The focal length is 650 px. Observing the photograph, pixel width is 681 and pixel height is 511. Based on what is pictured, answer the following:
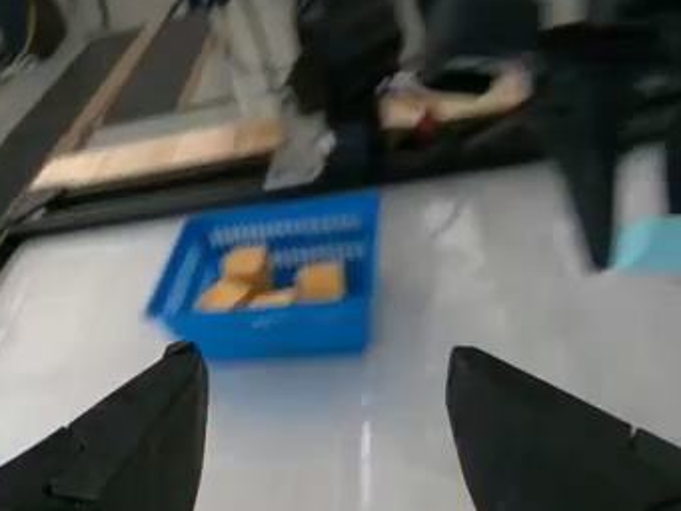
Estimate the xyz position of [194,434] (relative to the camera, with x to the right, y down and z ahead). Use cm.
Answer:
(-2.1, 2.6, 9.1)

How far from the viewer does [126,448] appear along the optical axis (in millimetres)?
67

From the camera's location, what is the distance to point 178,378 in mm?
89

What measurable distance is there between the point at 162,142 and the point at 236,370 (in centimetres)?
37.6

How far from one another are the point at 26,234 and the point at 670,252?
579 millimetres

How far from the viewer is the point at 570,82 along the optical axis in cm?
26.5

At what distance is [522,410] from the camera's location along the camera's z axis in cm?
8.3

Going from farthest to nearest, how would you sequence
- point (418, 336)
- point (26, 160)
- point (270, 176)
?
1. point (26, 160)
2. point (270, 176)
3. point (418, 336)

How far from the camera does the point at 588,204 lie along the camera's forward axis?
10.81 inches

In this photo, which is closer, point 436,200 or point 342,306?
point 342,306

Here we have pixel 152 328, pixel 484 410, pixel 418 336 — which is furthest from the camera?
pixel 152 328

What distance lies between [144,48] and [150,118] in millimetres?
987

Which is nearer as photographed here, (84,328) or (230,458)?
(230,458)

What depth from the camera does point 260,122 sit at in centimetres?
70.2

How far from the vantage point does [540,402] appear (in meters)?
0.09

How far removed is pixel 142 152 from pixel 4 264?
0.20 meters

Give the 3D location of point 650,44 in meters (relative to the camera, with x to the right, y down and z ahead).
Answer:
(0.122, -0.084, 0.272)

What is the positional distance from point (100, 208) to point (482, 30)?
47.5 cm

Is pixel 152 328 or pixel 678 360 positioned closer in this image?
pixel 678 360

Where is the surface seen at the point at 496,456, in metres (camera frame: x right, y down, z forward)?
(0.021, 0.027, 0.090)

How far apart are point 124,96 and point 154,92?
0.18 meters

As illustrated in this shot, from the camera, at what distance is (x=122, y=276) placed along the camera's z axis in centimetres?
55.1

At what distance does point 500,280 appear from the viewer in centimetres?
45.9
